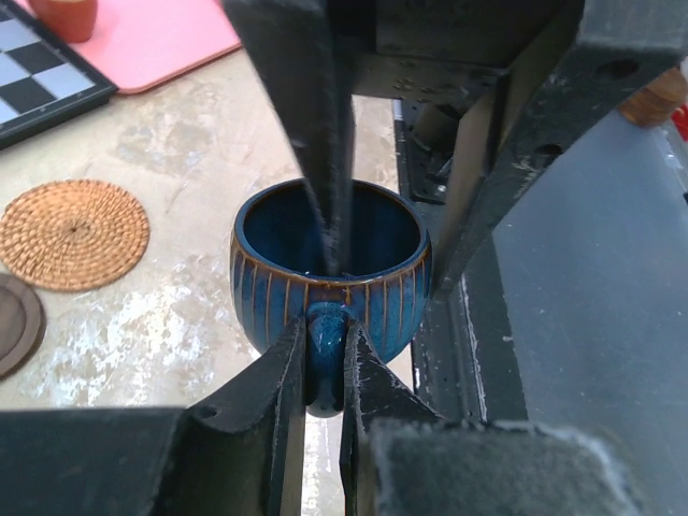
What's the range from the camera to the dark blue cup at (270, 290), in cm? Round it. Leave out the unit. 15
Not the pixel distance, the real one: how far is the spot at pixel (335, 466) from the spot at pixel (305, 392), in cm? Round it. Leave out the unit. 23
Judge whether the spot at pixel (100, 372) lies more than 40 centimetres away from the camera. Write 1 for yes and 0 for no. 0
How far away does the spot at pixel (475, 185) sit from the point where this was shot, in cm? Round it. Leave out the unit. 12
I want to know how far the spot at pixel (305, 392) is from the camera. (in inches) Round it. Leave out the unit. 5
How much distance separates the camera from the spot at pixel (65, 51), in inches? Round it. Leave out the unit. 16
